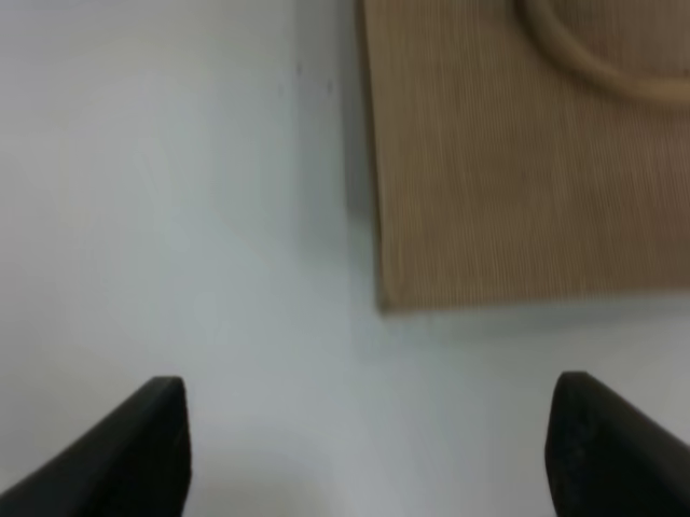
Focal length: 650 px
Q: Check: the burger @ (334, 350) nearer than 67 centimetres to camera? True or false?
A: I can't find the burger in this picture.
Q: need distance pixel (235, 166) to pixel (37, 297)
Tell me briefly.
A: Measured in 3D, the distance from pixel (235, 166) to pixel (37, 297) is 14.8 centimetres.
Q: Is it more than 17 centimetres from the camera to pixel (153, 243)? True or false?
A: true
